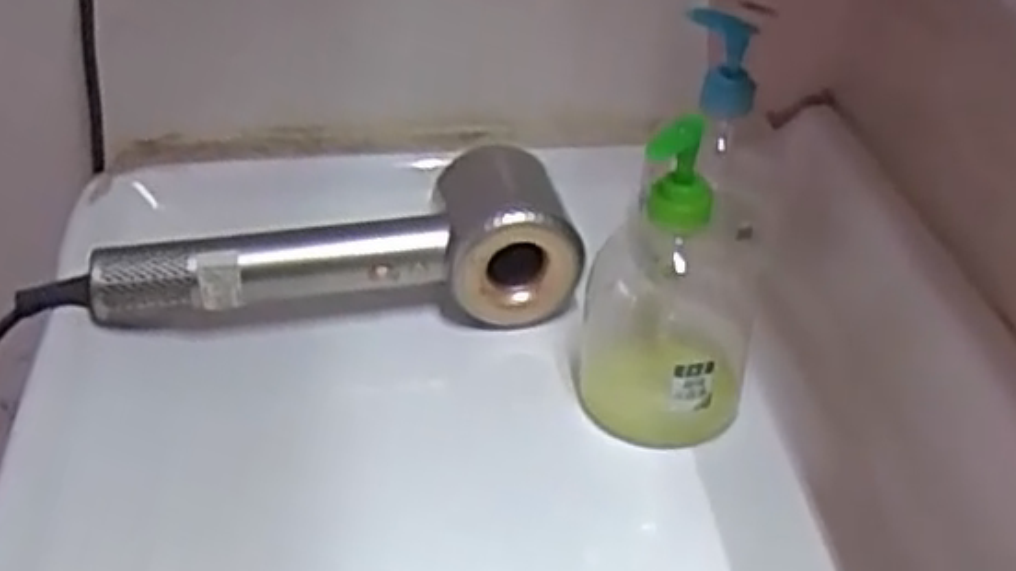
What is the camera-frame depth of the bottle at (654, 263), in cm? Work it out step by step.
Edge pixels: (694, 114), (647, 447)
Physical size across the view ≈ 16.7 cm
Size in pixels = √((694 − 647)² + (447 − 114)²) = 336 px
Focal length ≈ 1200 px
Depth = focal length × physical size / size in pixels = 1200 × 16.7 / 336 = 59.6 cm
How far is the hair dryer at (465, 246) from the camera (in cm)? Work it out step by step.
Edge pixels: (89, 256), (586, 256)
Physical size across the view ≈ 28.1 cm
Size in pixels = 586 − 89 = 497 px
Depth = focal length × physical size / size in pixels = 1200 × 28.1 / 497 = 67.8 cm
